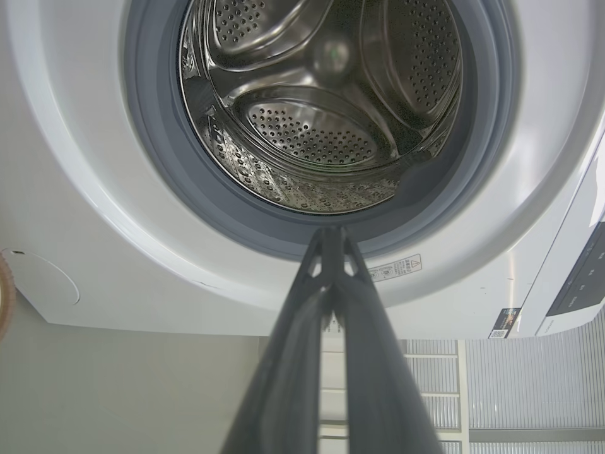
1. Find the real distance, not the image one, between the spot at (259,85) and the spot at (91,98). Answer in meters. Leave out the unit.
0.397
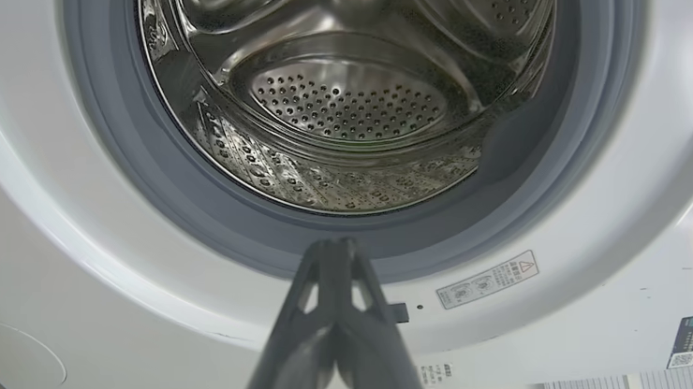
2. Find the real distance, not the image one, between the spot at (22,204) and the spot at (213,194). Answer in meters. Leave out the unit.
0.139
